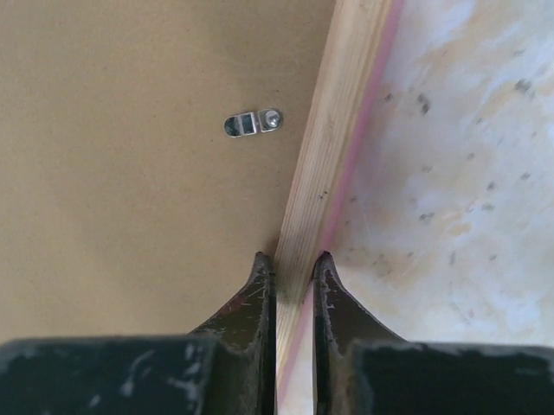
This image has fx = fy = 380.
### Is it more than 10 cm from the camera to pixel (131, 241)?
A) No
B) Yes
B) Yes

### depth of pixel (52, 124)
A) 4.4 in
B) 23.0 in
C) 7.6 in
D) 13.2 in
C) 7.6 in

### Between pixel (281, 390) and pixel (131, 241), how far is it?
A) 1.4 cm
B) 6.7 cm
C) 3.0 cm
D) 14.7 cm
D) 14.7 cm

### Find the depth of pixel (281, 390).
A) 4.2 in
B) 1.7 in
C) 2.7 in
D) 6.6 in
C) 2.7 in

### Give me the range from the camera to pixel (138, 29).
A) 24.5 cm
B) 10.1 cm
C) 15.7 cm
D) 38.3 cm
C) 15.7 cm

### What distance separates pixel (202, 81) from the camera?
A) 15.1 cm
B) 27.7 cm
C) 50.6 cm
A) 15.1 cm

